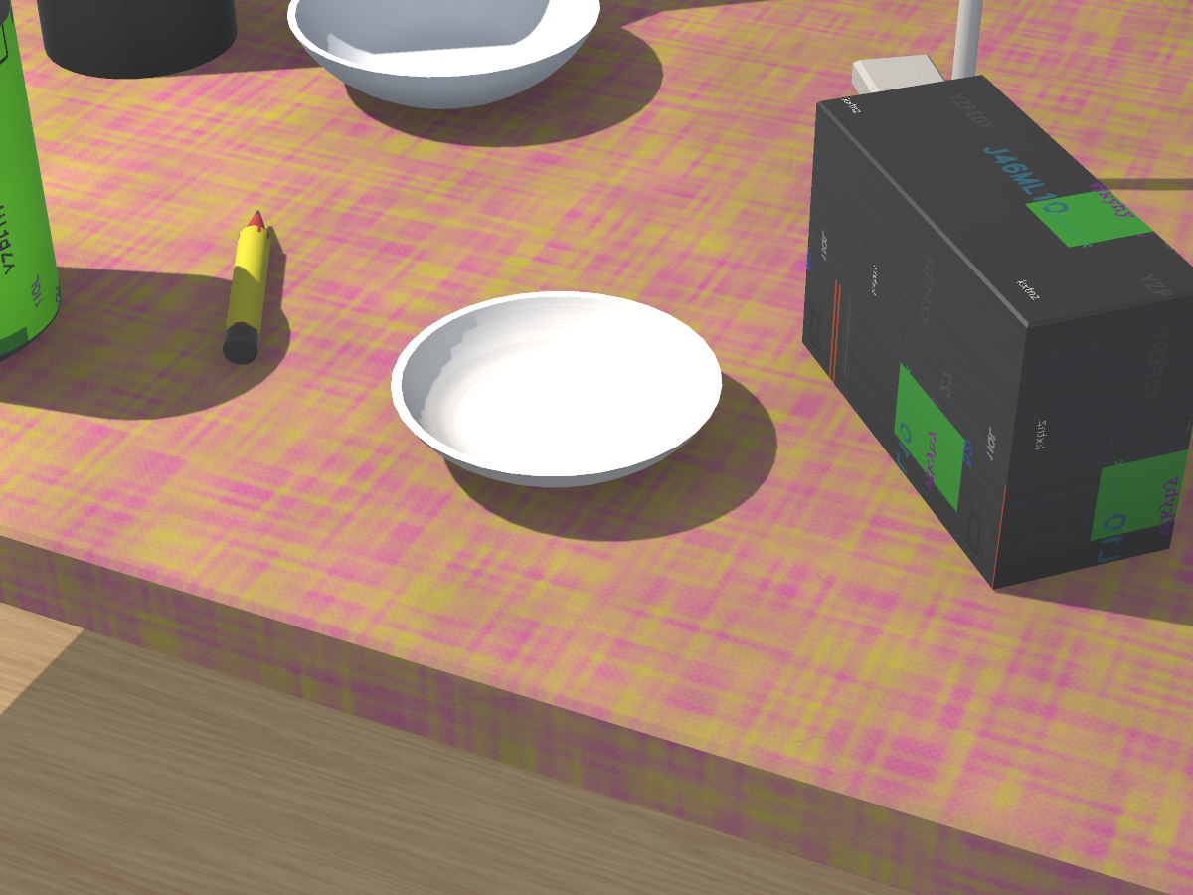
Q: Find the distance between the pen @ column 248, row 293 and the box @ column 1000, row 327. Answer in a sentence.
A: The pen @ column 248, row 293 and the box @ column 1000, row 327 are 255 millimeters apart.
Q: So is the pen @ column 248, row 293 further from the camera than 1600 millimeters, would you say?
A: No
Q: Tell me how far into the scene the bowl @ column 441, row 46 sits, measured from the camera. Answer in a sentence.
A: The bowl @ column 441, row 46 sits 852 millimeters from the camera.
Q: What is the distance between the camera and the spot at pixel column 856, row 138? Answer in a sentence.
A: From where the picture was taken, the spot at pixel column 856, row 138 is about 617 millimeters away.
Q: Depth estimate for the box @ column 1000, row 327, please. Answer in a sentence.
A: Judging by eye, the box @ column 1000, row 327 is 551 millimeters from the camera.
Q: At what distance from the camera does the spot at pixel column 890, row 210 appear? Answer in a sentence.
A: From the lens, the spot at pixel column 890, row 210 is about 602 millimeters away.
